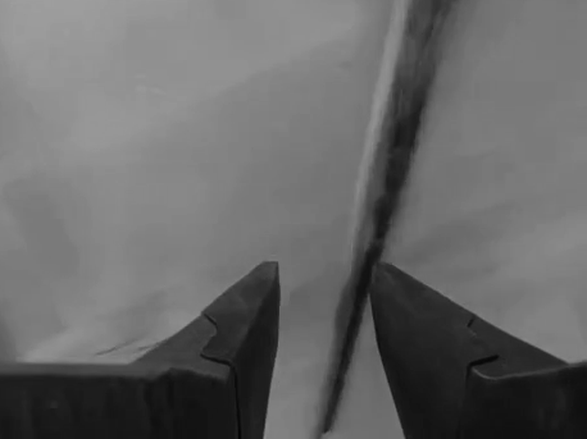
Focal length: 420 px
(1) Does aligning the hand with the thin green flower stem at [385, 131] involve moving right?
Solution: yes
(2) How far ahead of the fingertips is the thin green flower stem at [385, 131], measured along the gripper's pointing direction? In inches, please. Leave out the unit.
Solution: 1.0
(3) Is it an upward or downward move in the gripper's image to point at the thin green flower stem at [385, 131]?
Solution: up
